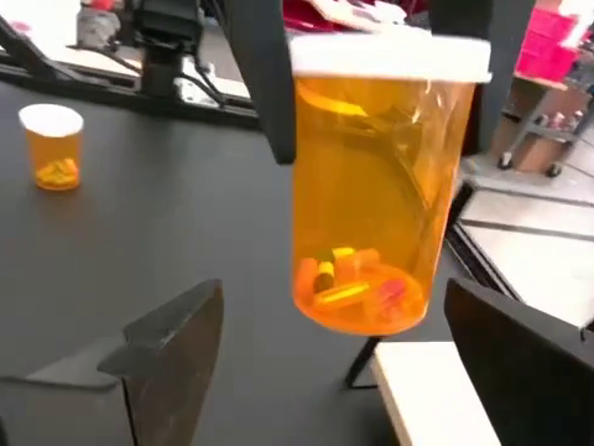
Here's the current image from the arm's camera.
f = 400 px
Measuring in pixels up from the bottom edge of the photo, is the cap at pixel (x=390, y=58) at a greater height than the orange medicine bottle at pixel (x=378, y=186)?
yes
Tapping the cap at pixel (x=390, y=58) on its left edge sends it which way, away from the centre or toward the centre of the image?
away from the centre
